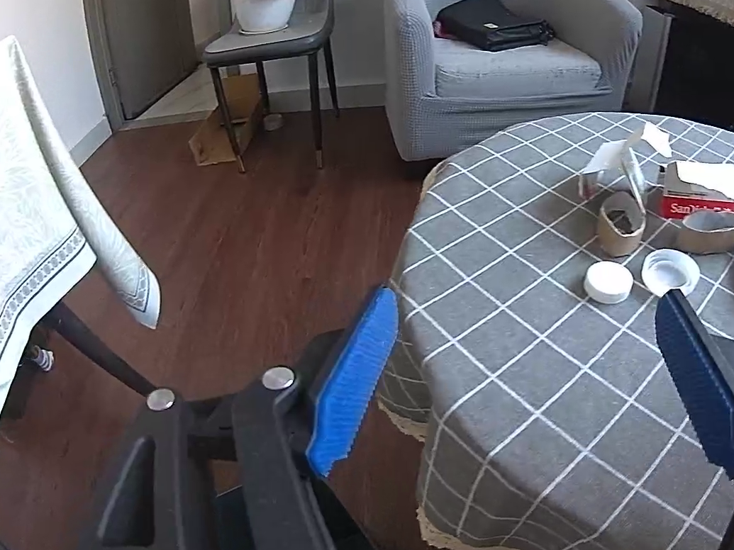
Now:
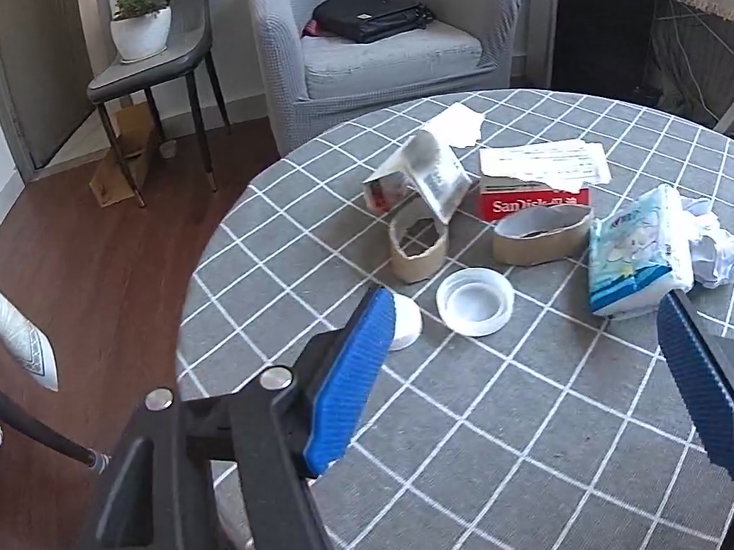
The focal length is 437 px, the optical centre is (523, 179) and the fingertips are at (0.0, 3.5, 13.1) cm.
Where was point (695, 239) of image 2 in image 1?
out of view
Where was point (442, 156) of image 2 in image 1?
[634, 163]
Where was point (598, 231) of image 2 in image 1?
out of view
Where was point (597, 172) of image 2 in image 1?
out of view
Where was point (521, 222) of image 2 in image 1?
[698, 220]
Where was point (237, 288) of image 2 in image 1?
[461, 246]
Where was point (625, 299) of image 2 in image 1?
out of view
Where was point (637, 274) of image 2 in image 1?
out of view
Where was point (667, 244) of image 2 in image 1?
out of view
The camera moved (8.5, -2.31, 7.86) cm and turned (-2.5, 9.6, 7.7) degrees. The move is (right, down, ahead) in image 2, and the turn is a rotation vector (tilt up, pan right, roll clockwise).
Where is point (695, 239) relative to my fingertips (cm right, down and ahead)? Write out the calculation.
Same point in image 1: out of view, so can't triangulate
Estimated depth ~ 22.9 cm
Right of the camera ~ 9.6 cm
Down from the camera ~ 3.3 cm
Offset = (right, down, depth) - fingertips = (9.6, 3.3, 22.9) - (0.0, 3.5, 13.1) = (9.6, -0.2, 9.8) cm
Between the fingers? no
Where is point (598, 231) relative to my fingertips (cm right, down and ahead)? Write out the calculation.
Same point in image 1: out of view, so can't triangulate
Estimated depth ~ 25.9 cm
Right of the camera = (x - centre x) * depth / focal length = (598 - 523) * 25.9 / 437 = 4.4 cm
Down from the camera = (y - centre y) * depth / focal length = (231 - 179) * 25.9 / 437 = 3.1 cm
Offset = (right, down, depth) - fingertips = (4.4, 3.1, 25.9) - (0.0, 3.5, 13.1) = (4.4, -0.4, 12.8) cm
Between the fingers? no
